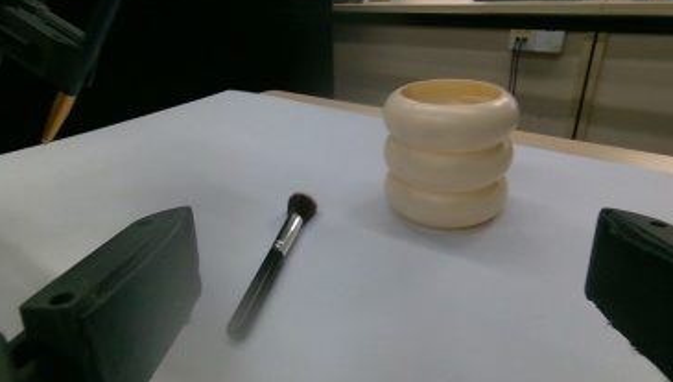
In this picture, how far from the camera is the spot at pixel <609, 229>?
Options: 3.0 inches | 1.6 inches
3.0 inches
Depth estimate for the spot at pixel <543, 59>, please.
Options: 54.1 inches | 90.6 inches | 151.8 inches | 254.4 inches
54.1 inches
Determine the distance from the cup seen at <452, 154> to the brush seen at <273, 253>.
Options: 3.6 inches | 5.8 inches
5.8 inches
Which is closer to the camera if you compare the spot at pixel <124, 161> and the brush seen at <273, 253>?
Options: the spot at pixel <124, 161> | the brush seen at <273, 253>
the brush seen at <273, 253>
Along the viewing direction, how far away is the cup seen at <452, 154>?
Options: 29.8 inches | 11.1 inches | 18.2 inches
11.1 inches
